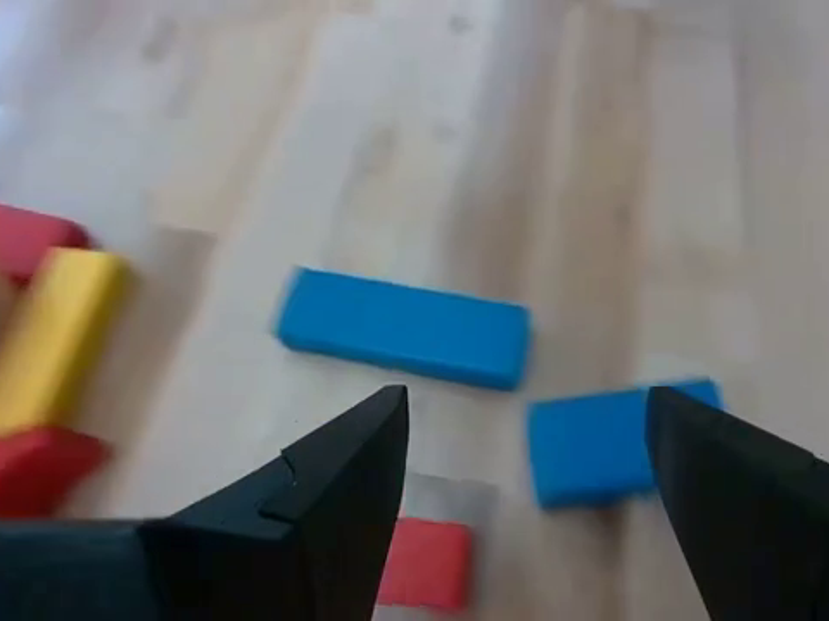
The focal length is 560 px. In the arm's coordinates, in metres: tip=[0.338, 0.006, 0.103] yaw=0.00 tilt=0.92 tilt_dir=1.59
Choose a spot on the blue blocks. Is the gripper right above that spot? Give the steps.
Blue blocks: at (403, 328)
Where the gripper would land: (521, 519)
Gap right in the image: about -0.040 m
Gap up in the image: about 0.062 m
Image right, in the arm's axes = (cos(yaw), sin(yaw)) = (cos(0.00), sin(0.00)) = (1.000, 0.000)
Image up, in the arm's axes = (-sin(yaw), cos(yaw)) = (0.000, 1.000)
Move = gap right * image right + gap up * image up = -0.040 * (1.000, 0.000) + 0.062 * (0.000, 1.000) = (-0.040, 0.062) m
Target = tip + move = (0.338, 0.006) + (-0.040, 0.062) = (0.298, 0.068) m
Length of the move = sqrt((-0.040)^2 + 0.062^2) = 0.074 m
Lined up (within 0.02 m)? 0.074 >= 0.02, so no
